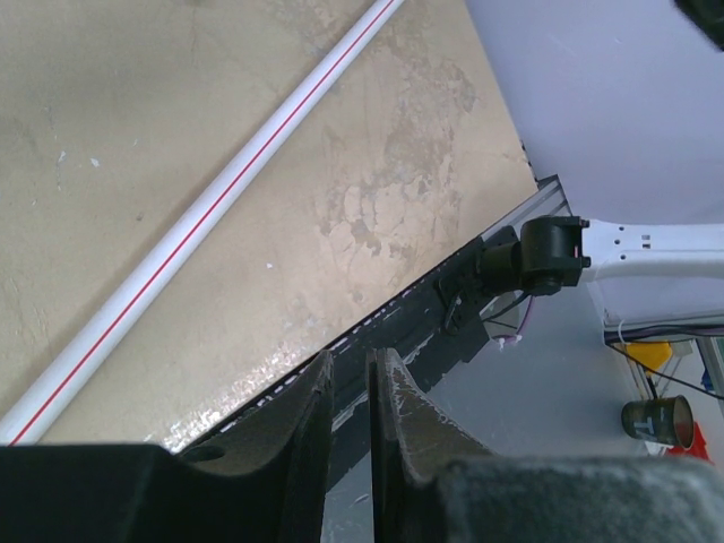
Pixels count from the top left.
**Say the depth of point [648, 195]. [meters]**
Looks like 0.74 m.

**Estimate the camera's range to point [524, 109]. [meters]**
It's about 0.82 m away.

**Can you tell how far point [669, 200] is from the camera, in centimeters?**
Approximately 72 cm.

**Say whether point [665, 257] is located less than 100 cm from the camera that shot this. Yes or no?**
yes

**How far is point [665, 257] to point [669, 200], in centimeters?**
Around 29 cm, point to point.

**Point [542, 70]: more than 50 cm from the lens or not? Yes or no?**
yes

